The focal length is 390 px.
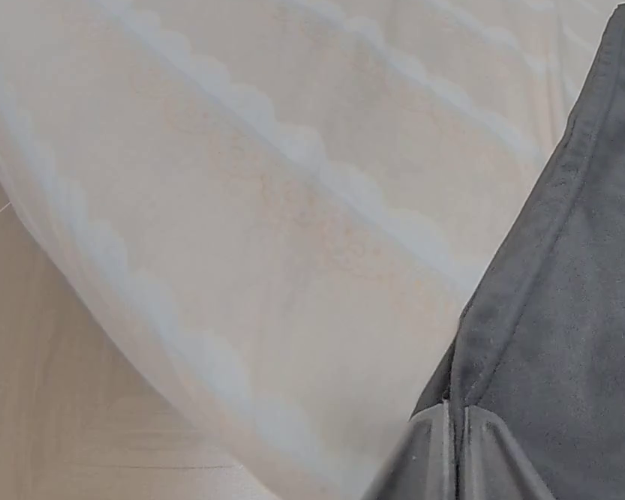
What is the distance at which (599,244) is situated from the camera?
132 millimetres

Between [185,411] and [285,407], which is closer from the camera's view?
[285,407]

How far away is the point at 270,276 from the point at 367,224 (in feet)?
0.122

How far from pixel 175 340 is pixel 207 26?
14.7 cm

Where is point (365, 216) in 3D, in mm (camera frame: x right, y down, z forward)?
(18, -12, 138)

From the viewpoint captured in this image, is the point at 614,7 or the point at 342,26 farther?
the point at 614,7

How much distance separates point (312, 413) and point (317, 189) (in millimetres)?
75

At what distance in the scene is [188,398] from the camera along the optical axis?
0.437 ft

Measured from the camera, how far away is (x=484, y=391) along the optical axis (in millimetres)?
105

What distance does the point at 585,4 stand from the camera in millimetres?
251

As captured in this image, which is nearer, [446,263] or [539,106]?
[446,263]

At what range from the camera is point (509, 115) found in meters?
0.166

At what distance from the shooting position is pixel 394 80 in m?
0.172

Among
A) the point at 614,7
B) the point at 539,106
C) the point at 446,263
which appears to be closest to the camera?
the point at 446,263

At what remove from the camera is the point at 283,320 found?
0.124 meters

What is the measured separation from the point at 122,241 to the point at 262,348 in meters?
0.065

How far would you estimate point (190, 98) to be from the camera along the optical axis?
161mm

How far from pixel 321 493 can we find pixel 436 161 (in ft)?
0.417

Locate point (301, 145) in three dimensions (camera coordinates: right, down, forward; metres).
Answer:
(-0.005, -0.040, 0.151)

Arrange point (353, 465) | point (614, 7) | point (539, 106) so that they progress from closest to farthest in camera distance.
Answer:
1. point (353, 465)
2. point (539, 106)
3. point (614, 7)

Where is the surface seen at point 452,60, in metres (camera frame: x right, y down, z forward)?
(0.069, -0.102, 0.184)

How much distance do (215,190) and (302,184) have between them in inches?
1.22

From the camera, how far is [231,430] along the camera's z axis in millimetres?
125
